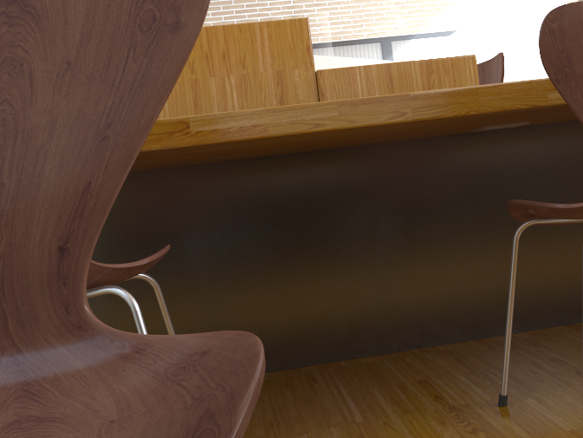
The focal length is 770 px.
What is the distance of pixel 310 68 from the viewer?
223 centimetres

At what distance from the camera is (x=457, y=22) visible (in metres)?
6.83

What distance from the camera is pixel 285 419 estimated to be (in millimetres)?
1594

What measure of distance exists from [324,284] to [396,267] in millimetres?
197

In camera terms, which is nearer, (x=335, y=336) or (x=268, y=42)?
(x=335, y=336)

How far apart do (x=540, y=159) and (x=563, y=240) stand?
0.23 m

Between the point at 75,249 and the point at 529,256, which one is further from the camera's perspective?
the point at 529,256

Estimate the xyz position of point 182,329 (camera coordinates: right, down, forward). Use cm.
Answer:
(-28, 28, 199)

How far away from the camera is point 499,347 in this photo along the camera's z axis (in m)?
1.94

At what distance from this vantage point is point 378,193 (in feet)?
6.62

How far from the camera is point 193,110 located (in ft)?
7.24

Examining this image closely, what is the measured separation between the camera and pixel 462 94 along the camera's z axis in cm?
129

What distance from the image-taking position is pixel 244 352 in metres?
0.37

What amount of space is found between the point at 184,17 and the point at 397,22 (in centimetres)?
656

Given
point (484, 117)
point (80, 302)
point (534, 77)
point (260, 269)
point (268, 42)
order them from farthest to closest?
point (534, 77) > point (268, 42) > point (260, 269) > point (484, 117) > point (80, 302)

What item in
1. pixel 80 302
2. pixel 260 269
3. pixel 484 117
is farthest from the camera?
pixel 260 269

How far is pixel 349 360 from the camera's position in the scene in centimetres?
202

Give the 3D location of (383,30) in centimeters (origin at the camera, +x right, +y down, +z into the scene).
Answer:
(82, -168, 677)

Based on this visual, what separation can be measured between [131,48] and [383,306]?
160 cm

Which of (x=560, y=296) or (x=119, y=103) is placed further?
(x=560, y=296)

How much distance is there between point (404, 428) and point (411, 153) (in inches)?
32.5

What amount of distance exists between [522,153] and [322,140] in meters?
0.74

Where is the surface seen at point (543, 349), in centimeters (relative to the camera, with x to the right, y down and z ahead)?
(62, 32, 185)
